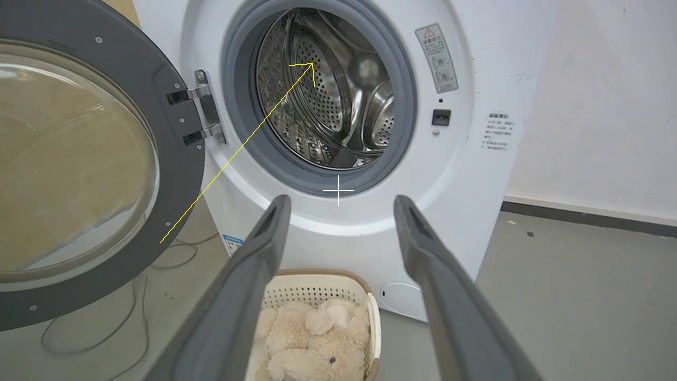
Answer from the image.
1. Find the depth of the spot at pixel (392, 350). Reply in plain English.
From the lens, the spot at pixel (392, 350) is about 54.9 centimeters away.
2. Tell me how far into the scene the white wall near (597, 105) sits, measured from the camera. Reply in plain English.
In this image, the depth of the white wall near (597, 105) is roughly 64.8 centimeters.
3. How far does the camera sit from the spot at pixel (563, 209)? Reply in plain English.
Measured from the camera, the spot at pixel (563, 209) is 80.2 centimeters away.
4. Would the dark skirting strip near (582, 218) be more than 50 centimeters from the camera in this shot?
Yes
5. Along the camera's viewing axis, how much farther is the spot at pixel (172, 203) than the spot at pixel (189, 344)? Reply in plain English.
The camera's distance to the spot at pixel (172, 203) is greater than its distance to the spot at pixel (189, 344) by 41.8 centimeters.
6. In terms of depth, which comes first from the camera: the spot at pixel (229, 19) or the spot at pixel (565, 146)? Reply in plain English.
In the comparison between the spot at pixel (229, 19) and the spot at pixel (565, 146), the closer to the camera is the spot at pixel (229, 19).
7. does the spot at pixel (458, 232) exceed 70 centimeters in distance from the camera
No
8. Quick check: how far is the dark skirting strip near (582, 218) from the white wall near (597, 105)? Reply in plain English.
Going straight from the dark skirting strip near (582, 218) to the white wall near (597, 105) covers 35.5 centimeters.
